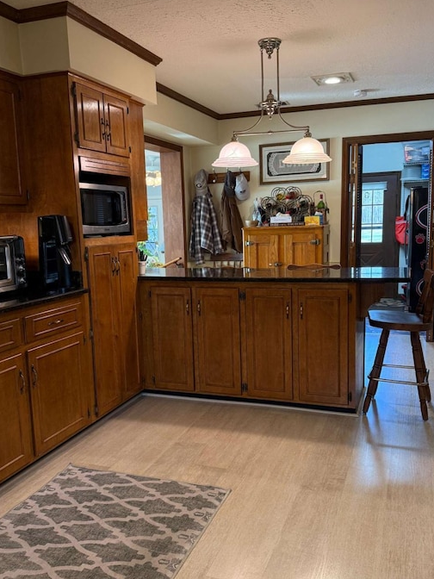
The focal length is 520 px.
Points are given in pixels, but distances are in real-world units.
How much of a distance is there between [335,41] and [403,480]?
2877 millimetres

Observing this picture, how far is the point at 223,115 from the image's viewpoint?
591cm

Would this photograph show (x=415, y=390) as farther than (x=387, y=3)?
Yes

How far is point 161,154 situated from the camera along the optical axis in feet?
19.2

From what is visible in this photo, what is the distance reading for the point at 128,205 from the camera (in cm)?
366

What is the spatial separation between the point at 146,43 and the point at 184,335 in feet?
6.66

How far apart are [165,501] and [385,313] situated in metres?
2.04

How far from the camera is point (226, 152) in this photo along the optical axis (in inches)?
146

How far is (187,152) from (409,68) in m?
2.60

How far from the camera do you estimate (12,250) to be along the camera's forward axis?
114 inches

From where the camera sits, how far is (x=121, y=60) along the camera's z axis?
3.48 metres

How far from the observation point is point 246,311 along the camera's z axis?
3549 millimetres

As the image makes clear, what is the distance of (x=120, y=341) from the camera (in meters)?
3.60

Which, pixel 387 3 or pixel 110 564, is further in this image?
pixel 387 3

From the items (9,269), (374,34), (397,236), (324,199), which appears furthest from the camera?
(397,236)

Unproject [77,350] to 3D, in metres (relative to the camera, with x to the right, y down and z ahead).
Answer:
(-0.84, 0.37, 3.13)

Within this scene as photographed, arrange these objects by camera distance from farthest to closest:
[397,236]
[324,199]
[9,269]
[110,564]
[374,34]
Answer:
[397,236], [324,199], [374,34], [9,269], [110,564]

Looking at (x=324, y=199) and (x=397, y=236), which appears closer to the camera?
(x=324, y=199)

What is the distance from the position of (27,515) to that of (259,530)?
1069mm

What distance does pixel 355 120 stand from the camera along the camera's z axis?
551 centimetres

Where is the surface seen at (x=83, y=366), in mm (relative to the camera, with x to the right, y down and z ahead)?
(-823, 475, 3191)

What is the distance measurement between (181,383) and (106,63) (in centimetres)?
223

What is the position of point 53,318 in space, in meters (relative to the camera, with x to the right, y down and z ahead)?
(-0.92, 0.16, 2.92)
